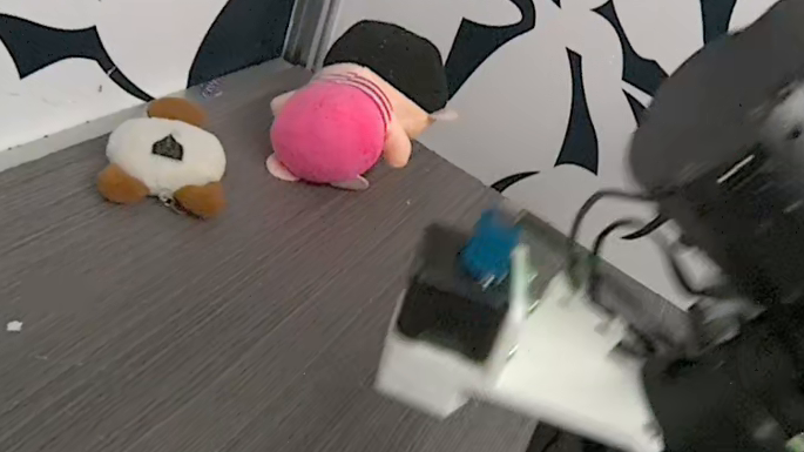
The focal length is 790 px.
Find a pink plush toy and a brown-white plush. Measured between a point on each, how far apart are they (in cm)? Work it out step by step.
Pink plush toy: pixel (350, 122), depth ≈ 61.3 cm
Brown-white plush: pixel (162, 152), depth ≈ 54.0 cm
Offset across the image ≈ 11.9 cm
Depth offset = 61.3 - 54.0 = 7.3 cm
Straight-line distance = √(offset across the image² + depth offset²) = √(11.9² + 7.3²) = 14.0 cm
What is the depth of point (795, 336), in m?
0.231
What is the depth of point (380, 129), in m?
0.628
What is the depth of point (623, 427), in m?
0.250
